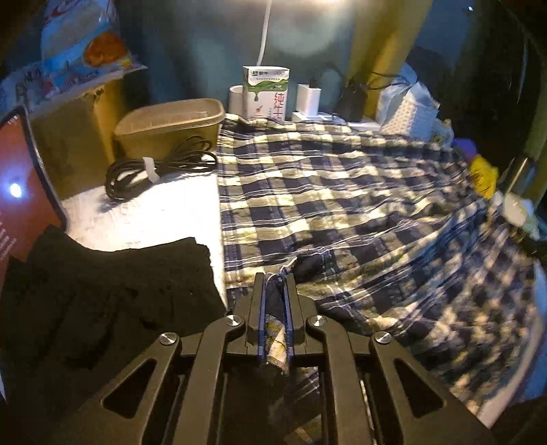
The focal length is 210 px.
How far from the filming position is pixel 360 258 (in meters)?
0.158

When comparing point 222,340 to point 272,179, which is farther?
point 272,179

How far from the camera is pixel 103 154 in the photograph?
0.640 feet

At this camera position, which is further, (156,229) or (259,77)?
(259,77)

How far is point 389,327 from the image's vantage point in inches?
4.72

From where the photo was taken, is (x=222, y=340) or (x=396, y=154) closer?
(x=222, y=340)

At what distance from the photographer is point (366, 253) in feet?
0.526

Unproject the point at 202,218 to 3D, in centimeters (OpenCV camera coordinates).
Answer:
(-6.9, -0.8, 19.9)

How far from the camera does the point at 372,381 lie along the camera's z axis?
0.171ft

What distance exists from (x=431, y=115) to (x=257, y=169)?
1.225 feet

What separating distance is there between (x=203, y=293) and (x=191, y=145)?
0.199 m

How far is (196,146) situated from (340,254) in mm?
219

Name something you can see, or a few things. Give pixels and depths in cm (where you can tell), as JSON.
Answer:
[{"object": "milk carton", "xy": [267, 92], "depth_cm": 27.1}, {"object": "coiled black cable", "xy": [157, 168]}, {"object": "black garment", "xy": [103, 291], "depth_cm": 11.3}, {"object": "white-covered desk", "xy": [154, 212], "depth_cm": 19.8}, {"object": "clear lidded container", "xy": [171, 127]}]

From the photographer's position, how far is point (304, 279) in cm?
15.3

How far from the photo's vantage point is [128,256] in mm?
139

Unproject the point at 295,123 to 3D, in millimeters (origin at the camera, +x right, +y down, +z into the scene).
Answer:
(36, -163, 303)

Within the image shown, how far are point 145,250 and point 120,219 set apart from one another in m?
0.082

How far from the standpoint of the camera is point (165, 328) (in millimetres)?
106
